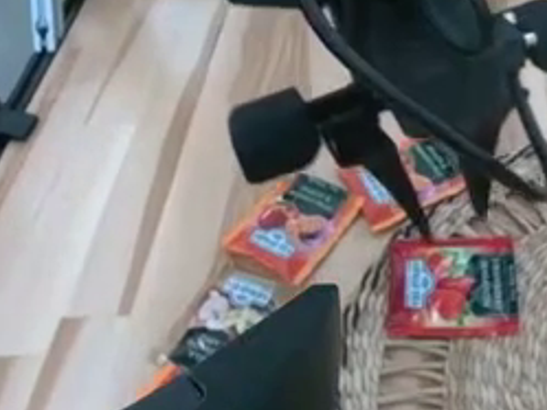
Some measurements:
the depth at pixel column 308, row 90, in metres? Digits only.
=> 0.559
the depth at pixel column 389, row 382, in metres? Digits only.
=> 0.389
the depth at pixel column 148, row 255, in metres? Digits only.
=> 0.489
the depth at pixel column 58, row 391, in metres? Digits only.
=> 0.439
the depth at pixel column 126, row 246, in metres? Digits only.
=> 0.498
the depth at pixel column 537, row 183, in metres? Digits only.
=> 0.449
